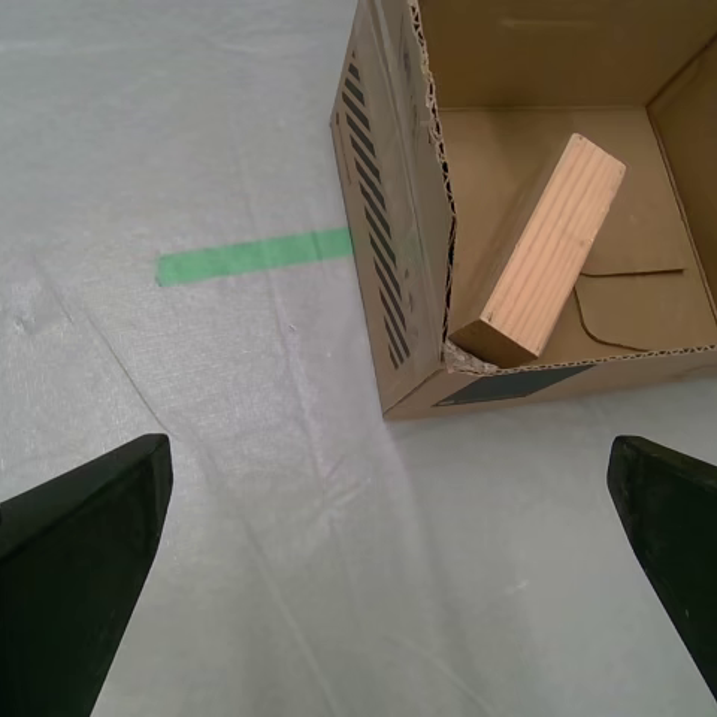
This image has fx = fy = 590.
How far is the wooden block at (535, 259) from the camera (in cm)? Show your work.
Actual span ≈ 12.8 cm
Edge pixels: (489, 360), (590, 142)
Span in the image = √((590 - 489)² + (360 - 142)²) = 240 px
Depth = focal length · actual span / span in the image = 590 · 12.8 / 240 = 31.5 cm
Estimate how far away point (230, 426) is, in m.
0.308
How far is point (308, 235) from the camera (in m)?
0.347
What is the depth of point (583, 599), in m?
0.310
